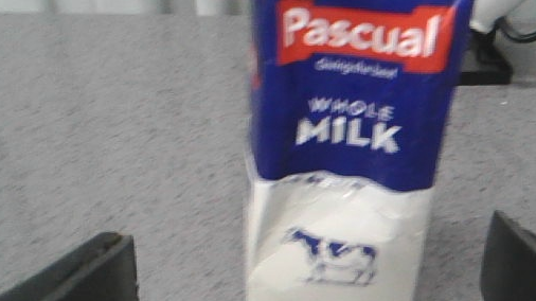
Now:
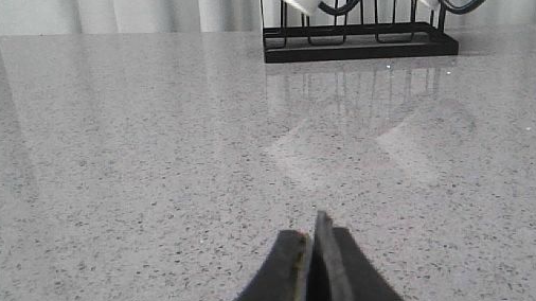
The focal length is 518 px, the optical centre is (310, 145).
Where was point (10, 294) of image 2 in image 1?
out of view
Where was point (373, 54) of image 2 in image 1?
hidden
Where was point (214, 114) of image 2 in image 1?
[203, 206]
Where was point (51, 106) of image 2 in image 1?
[1, 174]
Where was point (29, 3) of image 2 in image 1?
out of view
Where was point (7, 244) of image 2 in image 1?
out of view
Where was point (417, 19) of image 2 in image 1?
hidden
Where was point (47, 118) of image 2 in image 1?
out of view
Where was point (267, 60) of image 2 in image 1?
hidden
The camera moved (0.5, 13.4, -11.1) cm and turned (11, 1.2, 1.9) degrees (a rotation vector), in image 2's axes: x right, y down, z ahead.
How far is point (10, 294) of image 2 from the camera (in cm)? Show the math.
In image 1: out of view, so can't triangulate
Estimated depth ≈ 23.8 cm
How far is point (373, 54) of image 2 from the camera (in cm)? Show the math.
In image 1: hidden, so can't triangulate
Estimated depth ≈ 59.6 cm
